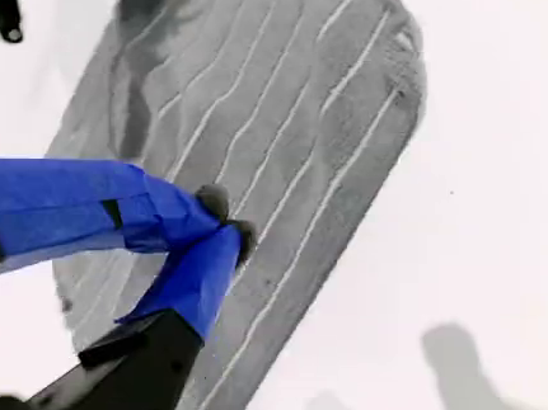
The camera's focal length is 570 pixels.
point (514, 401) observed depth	189 mm.
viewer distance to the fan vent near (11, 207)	Not found.
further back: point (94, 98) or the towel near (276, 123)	Point (94, 98).
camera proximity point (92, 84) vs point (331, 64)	Point (331, 64).
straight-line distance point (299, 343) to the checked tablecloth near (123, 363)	Checked tablecloth not found.
